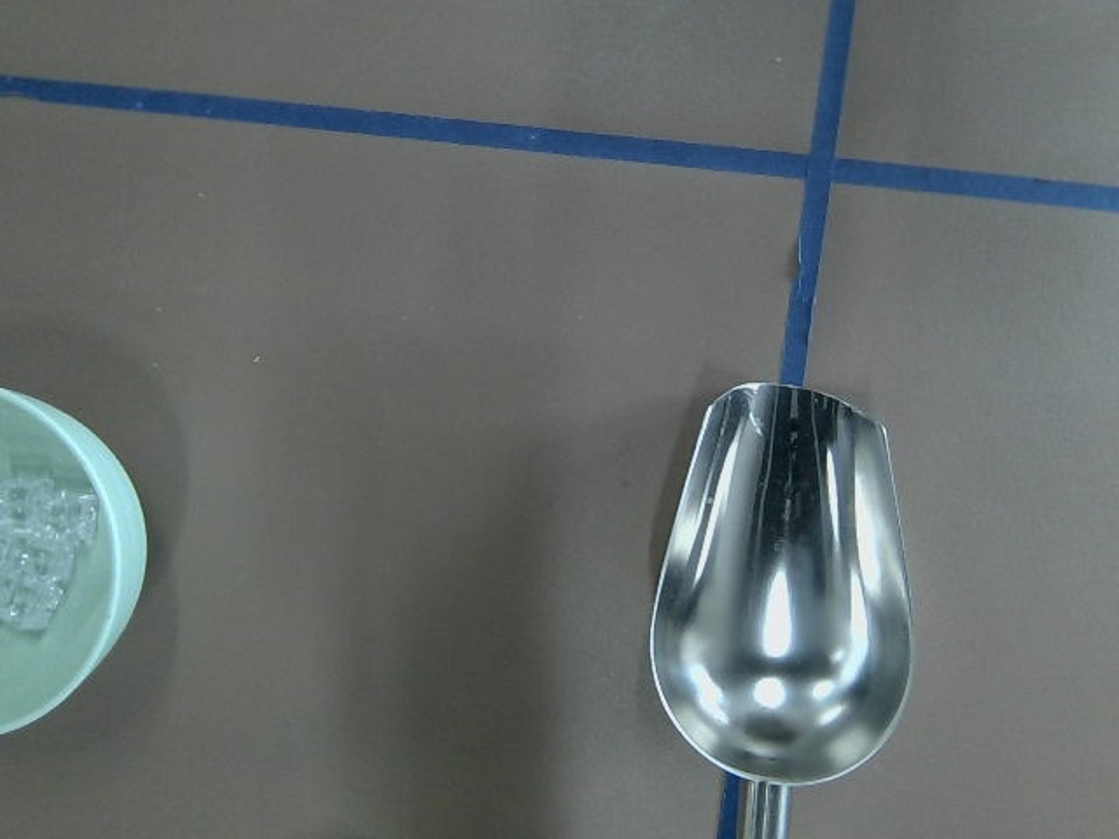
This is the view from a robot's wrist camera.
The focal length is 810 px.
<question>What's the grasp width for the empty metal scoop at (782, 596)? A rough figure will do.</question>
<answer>That'd be about 10 centimeters.</answer>
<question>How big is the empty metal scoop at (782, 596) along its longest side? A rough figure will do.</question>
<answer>I'd put the empty metal scoop at (782, 596) at 15 centimeters.</answer>
